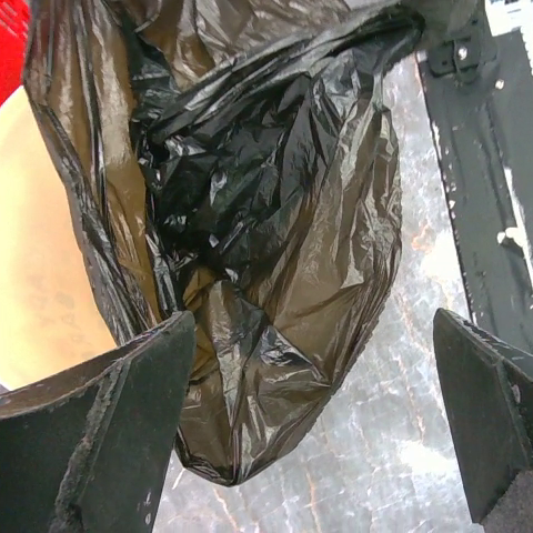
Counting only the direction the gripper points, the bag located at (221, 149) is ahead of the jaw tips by 0.105 meters.
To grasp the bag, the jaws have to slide left.
